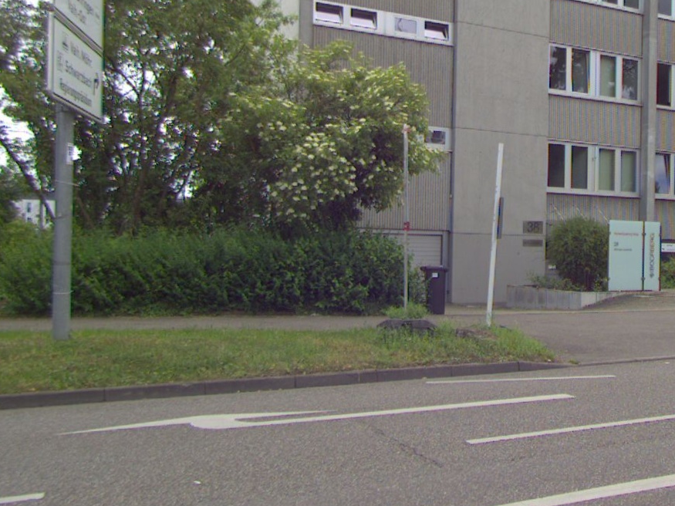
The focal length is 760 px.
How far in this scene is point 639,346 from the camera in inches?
421

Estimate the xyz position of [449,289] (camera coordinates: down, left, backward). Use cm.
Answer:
(110, -353, -2370)

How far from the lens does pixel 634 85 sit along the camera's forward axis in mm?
26366

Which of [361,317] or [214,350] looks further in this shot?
[361,317]

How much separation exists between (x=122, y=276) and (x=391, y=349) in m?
6.21

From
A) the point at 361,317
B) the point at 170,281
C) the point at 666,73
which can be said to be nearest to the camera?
the point at 361,317

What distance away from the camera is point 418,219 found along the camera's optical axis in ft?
77.1

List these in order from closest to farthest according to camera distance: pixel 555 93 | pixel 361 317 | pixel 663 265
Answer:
pixel 361 317
pixel 663 265
pixel 555 93

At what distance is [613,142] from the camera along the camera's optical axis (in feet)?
85.4

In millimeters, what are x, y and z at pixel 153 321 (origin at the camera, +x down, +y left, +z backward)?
(873, 2421, -10754)

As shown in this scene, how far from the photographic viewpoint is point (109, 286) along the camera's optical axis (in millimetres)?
13810

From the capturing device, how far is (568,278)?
20474mm

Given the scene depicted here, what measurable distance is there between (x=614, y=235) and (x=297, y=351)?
1256 centimetres

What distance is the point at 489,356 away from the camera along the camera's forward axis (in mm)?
9823

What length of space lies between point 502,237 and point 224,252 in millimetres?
12632

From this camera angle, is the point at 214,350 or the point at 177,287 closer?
the point at 214,350

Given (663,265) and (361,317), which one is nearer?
(361,317)

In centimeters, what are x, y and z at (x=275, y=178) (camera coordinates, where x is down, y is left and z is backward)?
(-133, 112, -1439)

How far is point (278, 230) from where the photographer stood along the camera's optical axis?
587 inches

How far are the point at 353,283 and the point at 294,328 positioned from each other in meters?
3.84

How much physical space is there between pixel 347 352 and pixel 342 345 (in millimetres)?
266

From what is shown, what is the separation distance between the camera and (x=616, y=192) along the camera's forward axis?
26.2 metres

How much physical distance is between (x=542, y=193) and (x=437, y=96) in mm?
4916
